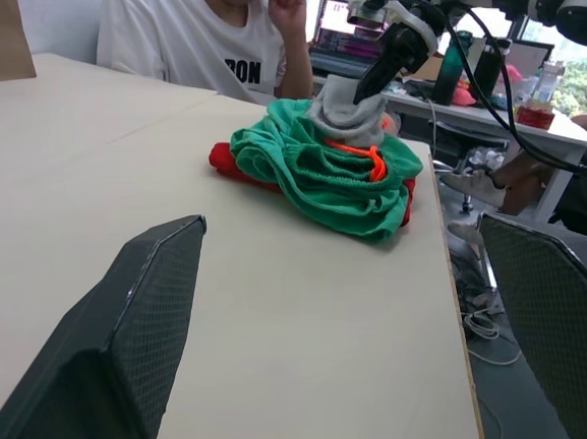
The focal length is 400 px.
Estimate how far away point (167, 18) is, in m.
0.82
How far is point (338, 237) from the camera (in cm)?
35.9
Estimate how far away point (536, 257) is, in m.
0.08
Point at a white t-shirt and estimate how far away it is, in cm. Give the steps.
Position in the image: (207, 26)
Edge pixels: (103, 3), (283, 45)
Apparent size = sqrt((283 - 103)^2 + (45 - 3)^2) = 185 px
Actual size: about 39.9 cm
Distance = focal length * actual size / apparent size = 400 * 39.9 / 185 = 86.3 cm
